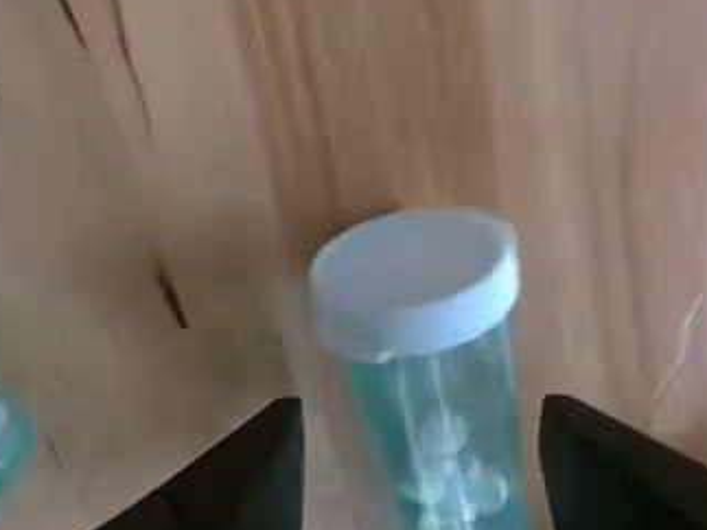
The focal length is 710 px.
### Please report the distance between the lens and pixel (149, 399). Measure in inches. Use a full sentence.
Pixel (149, 399) appears at a camera distance of 4.2 inches.

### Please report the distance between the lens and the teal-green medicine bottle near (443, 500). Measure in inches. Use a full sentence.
The teal-green medicine bottle near (443, 500) appears at a camera distance of 4.1 inches.

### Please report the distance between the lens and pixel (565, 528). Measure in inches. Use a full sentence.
Pixel (565, 528) appears at a camera distance of 3.6 inches.

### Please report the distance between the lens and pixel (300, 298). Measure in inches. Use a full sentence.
Pixel (300, 298) appears at a camera distance of 4.2 inches.

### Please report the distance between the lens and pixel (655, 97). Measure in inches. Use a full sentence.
Pixel (655, 97) appears at a camera distance of 4.2 inches.

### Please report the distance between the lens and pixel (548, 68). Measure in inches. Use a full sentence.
Pixel (548, 68) appears at a camera distance of 4.0 inches.

